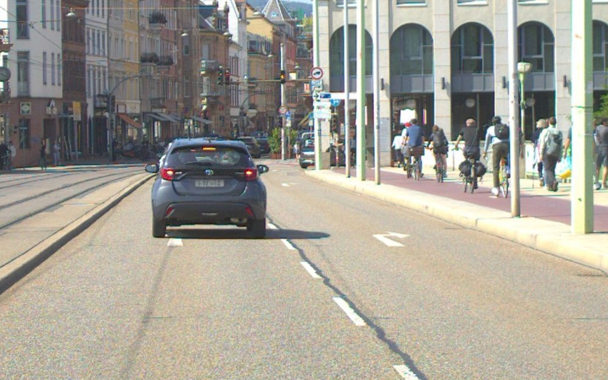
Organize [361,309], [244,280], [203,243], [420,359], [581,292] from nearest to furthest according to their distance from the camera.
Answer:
1. [420,359]
2. [361,309]
3. [581,292]
4. [244,280]
5. [203,243]

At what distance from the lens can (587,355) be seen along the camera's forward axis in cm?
1472

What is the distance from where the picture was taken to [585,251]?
1039 inches

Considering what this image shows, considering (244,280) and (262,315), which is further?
(244,280)

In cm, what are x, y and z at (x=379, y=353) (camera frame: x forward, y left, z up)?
(1475, -52, -113)

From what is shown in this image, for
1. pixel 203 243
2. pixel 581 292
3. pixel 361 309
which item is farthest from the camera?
pixel 203 243

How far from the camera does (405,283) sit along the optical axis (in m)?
21.9

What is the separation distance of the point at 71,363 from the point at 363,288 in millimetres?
7098

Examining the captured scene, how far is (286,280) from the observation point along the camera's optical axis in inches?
872

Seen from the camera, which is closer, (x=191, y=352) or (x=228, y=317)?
(x=191, y=352)

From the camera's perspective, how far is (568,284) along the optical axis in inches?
861

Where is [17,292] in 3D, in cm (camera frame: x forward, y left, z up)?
(2017, 275, -97)

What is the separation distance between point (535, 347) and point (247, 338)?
7.04 feet

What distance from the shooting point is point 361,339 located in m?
15.8

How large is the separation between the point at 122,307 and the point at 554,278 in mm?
6119

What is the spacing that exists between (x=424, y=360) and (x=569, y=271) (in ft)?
32.6

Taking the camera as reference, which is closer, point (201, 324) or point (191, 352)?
point (191, 352)

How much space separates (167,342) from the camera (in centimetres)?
1545

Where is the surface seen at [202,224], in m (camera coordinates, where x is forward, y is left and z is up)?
(31.95, 1.54, -0.52)

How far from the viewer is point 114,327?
1666 cm

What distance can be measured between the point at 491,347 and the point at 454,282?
659cm

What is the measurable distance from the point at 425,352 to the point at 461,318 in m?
2.92

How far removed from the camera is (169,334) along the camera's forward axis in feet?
52.7
